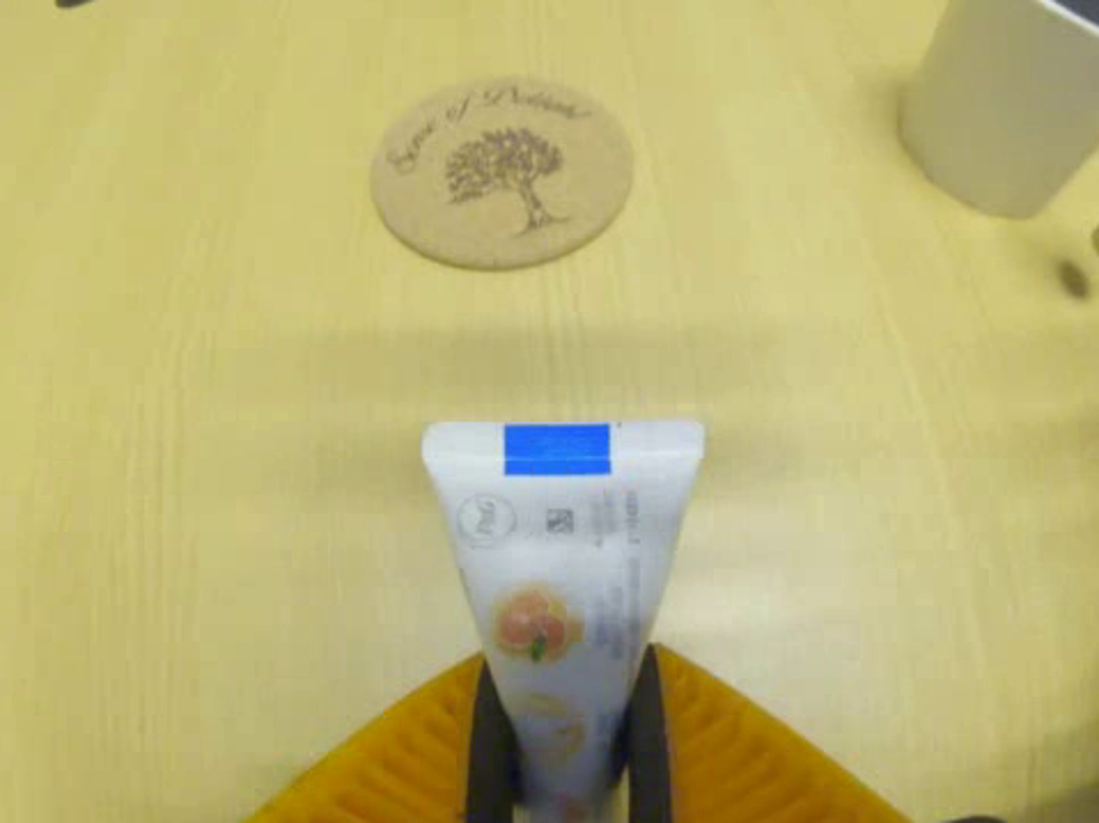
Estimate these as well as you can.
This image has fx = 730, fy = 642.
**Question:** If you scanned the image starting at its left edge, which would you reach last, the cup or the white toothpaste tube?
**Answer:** the cup

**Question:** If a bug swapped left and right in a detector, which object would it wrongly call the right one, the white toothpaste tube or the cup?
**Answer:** the white toothpaste tube

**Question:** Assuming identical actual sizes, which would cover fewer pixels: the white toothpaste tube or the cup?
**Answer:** the cup

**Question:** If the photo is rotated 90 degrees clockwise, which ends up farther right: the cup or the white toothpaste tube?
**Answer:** the cup

